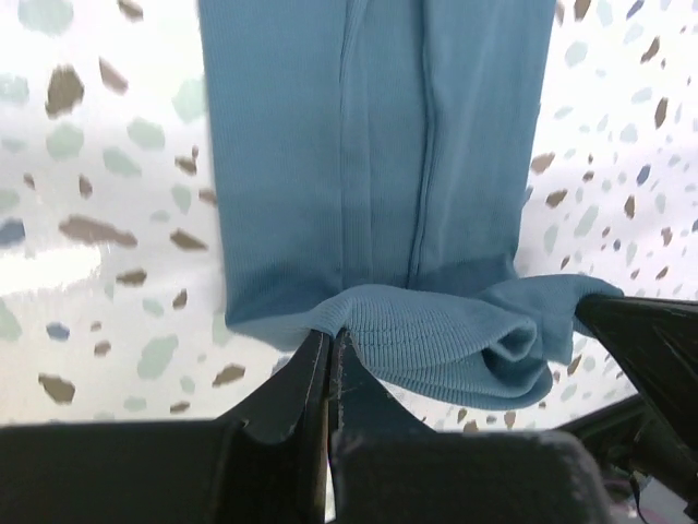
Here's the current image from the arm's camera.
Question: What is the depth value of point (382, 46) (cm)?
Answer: 21.7cm

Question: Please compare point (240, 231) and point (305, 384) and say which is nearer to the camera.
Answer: Point (305, 384)

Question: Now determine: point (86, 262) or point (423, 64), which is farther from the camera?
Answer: Point (423, 64)

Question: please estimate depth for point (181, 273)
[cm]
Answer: 21.4cm

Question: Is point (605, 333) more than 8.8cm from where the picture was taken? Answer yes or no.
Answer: Yes

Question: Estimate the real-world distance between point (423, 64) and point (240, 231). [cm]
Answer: 13.2cm

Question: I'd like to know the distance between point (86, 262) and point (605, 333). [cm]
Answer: 25.3cm

